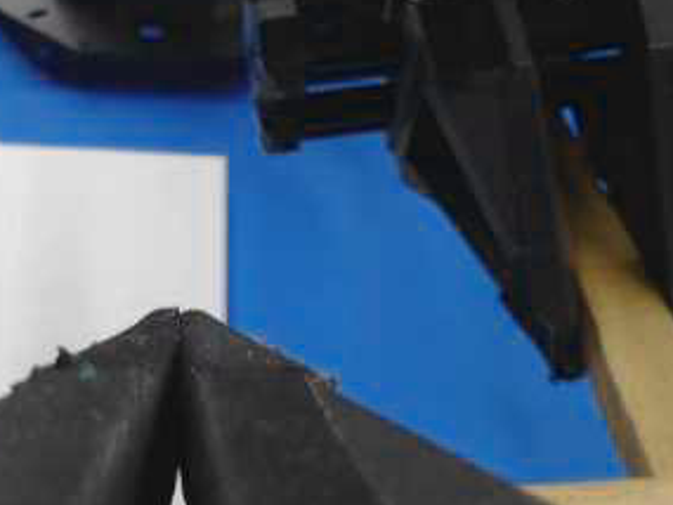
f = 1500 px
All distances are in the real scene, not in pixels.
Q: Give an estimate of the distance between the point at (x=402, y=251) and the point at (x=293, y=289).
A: 5.7 cm.
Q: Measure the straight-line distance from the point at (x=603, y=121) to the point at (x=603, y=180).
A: 1.3 cm.
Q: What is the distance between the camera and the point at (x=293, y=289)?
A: 61.5 cm.
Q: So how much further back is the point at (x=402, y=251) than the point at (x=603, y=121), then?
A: 29.6 cm.
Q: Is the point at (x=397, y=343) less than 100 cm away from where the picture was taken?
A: Yes.
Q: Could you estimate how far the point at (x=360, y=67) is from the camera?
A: 36.9 cm.
